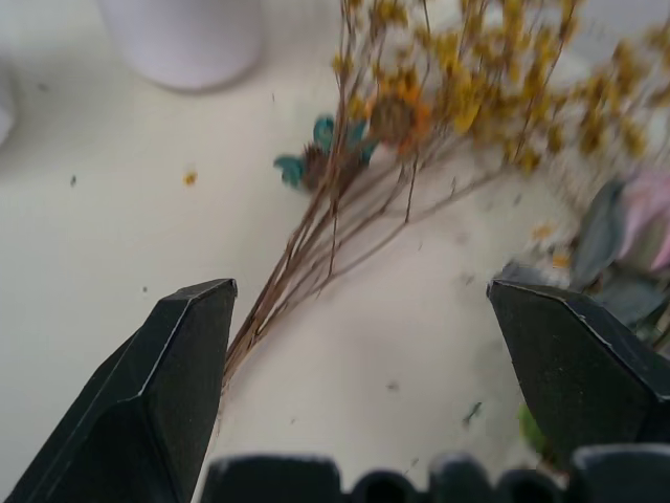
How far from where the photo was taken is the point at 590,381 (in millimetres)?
68

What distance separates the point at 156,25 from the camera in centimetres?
20.3

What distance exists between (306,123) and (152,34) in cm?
8.9

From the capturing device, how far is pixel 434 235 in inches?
8.63

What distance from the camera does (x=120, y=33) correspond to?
0.701 ft

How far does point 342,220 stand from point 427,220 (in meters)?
0.046

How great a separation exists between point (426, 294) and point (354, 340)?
44mm

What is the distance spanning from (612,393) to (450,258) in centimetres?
15.6

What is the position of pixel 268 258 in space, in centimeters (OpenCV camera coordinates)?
(-3.0, 0.4, 20.1)

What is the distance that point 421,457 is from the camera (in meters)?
0.184

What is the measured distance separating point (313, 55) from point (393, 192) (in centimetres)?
9.7

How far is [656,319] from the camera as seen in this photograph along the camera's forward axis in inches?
6.97

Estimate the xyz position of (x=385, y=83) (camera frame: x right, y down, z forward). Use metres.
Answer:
(0.028, -0.083, 0.204)

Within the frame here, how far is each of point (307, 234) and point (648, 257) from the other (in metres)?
0.147

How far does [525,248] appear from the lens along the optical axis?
22.4 cm

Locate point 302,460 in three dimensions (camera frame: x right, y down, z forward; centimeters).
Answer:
(-0.3, 2.6, 5.0)

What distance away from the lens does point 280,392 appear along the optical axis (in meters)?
0.185

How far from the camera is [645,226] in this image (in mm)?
165
